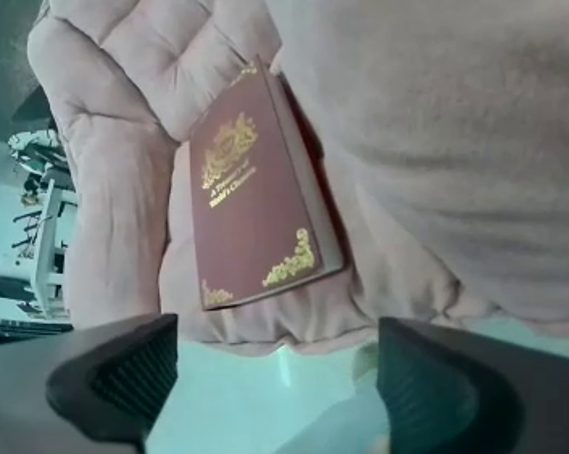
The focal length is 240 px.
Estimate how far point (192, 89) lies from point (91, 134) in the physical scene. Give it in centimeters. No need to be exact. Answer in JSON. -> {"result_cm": 22}
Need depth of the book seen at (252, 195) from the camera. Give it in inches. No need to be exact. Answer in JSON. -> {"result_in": 9}
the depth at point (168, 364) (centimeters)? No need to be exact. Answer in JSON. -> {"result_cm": 8}
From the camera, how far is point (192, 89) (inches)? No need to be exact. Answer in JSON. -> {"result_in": 15}
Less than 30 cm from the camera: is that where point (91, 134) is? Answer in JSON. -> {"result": false}
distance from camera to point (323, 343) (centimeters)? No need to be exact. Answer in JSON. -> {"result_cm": 23}
